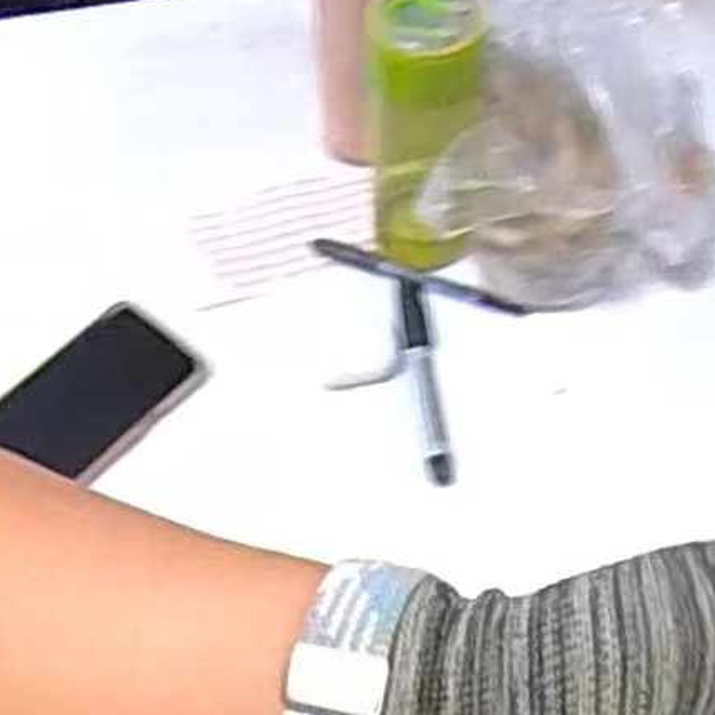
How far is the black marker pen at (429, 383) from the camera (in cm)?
72.4
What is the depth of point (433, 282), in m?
0.77
